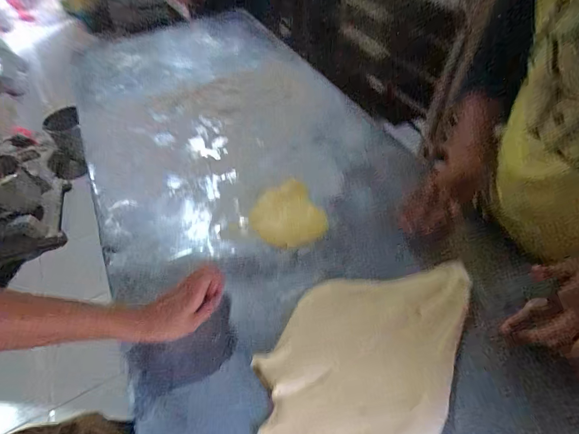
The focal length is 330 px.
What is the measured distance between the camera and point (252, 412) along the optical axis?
1.326ft

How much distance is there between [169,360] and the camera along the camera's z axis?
1.435 feet

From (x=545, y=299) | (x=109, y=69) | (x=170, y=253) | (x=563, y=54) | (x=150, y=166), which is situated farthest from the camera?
(x=109, y=69)

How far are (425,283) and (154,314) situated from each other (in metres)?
0.391

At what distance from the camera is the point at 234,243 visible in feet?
1.813

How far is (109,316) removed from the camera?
0.432 meters

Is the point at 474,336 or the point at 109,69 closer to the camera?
the point at 474,336

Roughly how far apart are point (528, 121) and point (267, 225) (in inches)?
17.56

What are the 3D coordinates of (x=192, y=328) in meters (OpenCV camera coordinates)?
(-0.136, 0.156, 0.458)

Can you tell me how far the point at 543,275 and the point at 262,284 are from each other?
1.315ft

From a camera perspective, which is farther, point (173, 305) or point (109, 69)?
point (109, 69)

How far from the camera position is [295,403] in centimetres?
40.2

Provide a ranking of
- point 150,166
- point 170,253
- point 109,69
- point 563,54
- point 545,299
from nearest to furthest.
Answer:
point 563,54 → point 545,299 → point 170,253 → point 150,166 → point 109,69

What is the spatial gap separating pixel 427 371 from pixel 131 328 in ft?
1.276

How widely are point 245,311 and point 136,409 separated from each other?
179 millimetres

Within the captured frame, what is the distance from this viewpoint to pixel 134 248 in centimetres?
57.1

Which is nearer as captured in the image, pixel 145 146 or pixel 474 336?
pixel 474 336

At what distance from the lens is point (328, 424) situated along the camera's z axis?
38.6 centimetres

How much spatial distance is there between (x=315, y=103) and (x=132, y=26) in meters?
0.947

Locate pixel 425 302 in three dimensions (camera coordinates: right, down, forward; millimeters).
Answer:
(196, 124, 473)

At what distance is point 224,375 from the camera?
0.428m

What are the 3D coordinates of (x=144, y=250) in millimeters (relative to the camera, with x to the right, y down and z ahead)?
(-252, 58, 568)

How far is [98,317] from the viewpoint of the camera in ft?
1.402
